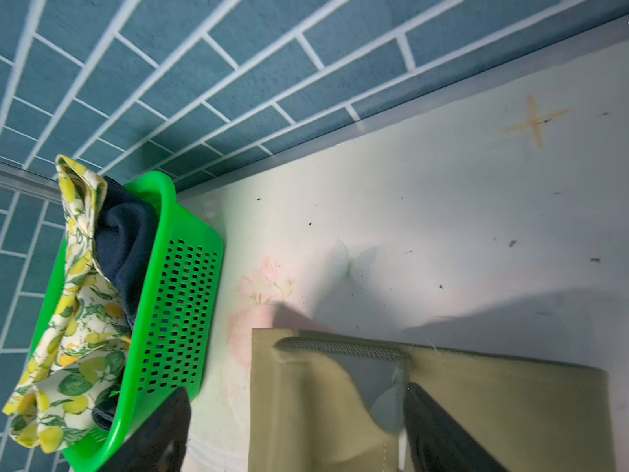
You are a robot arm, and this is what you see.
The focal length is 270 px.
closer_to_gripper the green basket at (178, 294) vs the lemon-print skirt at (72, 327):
the green basket
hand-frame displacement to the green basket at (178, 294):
0.111 m to the left, 0.072 m down, 0.150 m forward
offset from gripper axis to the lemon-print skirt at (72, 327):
0.231 m to the left, 0.112 m down
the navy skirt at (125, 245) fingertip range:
0.237 m
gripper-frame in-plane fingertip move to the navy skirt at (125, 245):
0.163 m to the left, 0.031 m down
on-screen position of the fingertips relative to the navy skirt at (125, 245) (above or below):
below
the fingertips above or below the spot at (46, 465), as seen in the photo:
above
